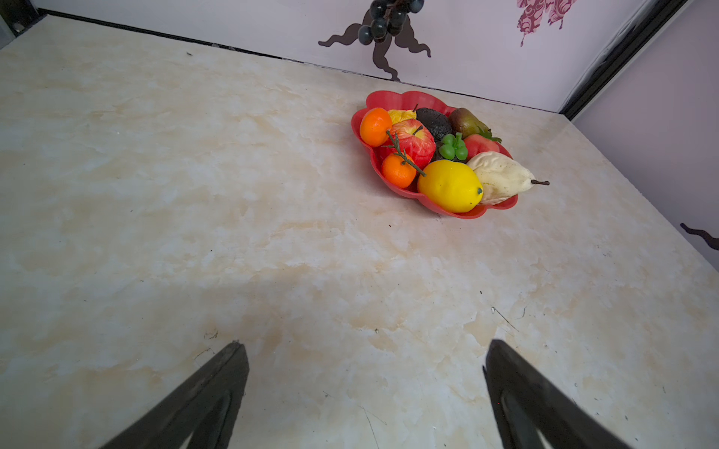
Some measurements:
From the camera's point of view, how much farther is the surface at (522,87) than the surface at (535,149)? 14 centimetres
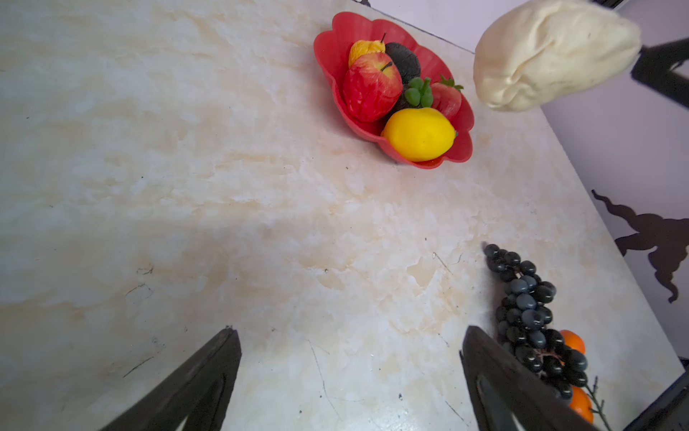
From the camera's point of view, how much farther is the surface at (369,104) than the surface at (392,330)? 5 centimetres
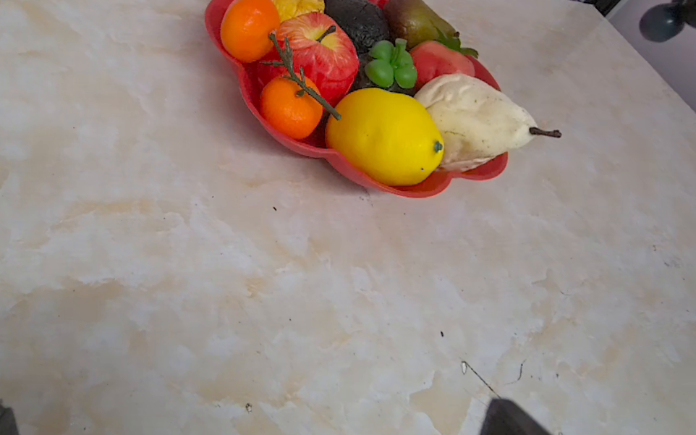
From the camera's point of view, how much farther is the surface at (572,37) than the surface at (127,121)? 41 centimetres
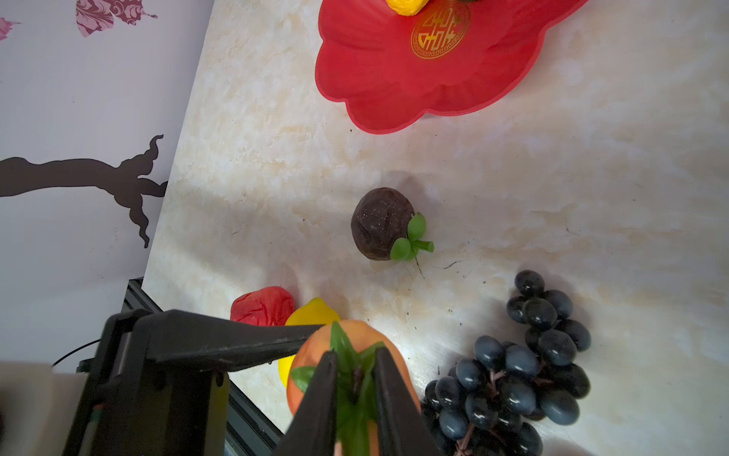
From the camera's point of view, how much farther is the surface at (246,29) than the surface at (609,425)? 32 centimetres
